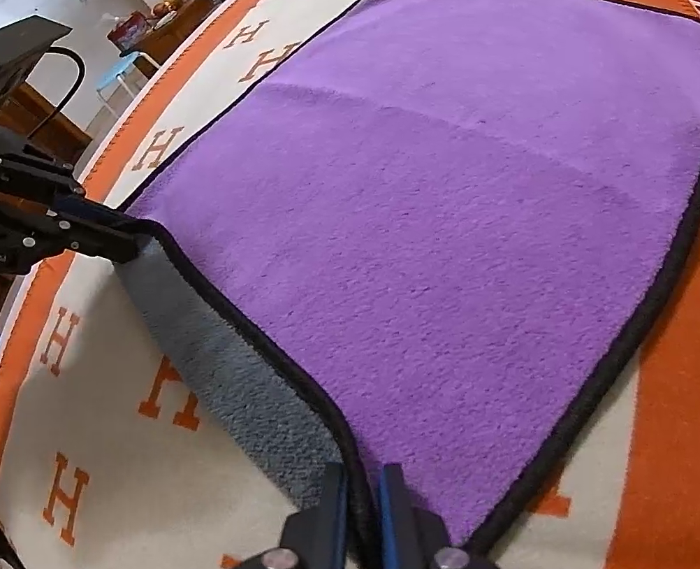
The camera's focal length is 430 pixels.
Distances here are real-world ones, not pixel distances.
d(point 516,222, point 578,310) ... 0.042m.
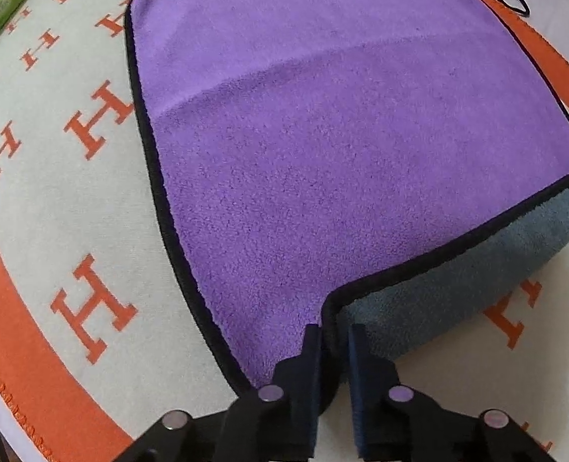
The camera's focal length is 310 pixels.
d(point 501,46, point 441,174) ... 0.152m.
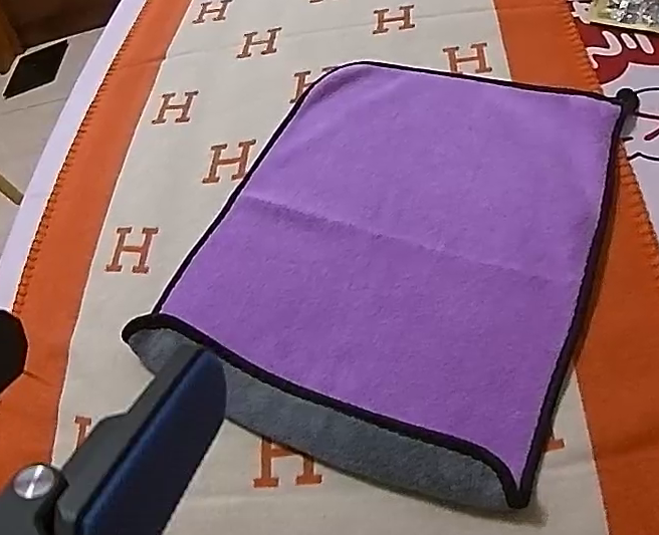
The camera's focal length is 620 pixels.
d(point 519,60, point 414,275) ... 0.252m.
